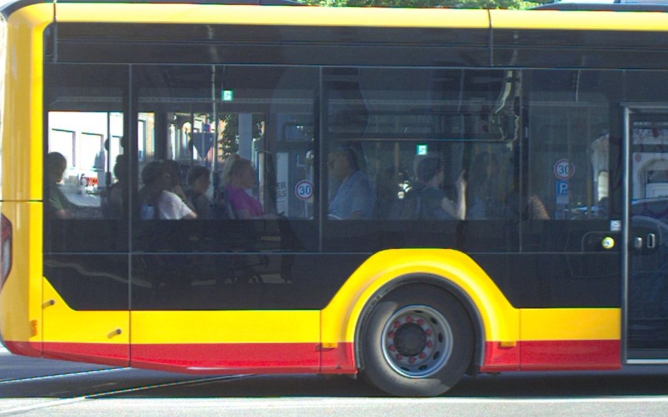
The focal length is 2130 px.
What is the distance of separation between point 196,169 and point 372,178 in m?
2.33

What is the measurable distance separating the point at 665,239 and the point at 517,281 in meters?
1.29

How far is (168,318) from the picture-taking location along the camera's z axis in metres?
16.9

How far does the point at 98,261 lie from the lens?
54.9 ft

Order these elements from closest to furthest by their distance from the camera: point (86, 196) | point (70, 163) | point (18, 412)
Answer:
point (18, 412) < point (86, 196) < point (70, 163)

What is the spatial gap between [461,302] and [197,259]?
2.19 metres

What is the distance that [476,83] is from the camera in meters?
17.2

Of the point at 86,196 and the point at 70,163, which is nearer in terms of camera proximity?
the point at 86,196

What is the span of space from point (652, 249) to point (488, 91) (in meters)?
3.52

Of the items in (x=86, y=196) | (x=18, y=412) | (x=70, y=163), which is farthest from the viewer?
(x=70, y=163)

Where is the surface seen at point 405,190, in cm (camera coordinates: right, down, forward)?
(58, -15, 1743)

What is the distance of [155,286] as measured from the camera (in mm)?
16851

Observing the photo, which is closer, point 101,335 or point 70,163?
point 101,335

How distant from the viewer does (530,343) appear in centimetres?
1742

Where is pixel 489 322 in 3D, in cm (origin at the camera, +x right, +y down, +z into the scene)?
(126, 92, 1736)

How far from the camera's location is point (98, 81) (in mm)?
16751

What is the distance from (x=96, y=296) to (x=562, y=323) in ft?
12.5

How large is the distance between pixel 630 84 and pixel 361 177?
2357 millimetres

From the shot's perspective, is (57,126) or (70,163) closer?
(57,126)

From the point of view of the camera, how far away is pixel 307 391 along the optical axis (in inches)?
698

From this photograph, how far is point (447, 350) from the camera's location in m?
17.2

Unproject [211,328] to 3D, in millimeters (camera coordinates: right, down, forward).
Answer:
(-976, 950, 16974)

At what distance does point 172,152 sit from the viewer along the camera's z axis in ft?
57.3
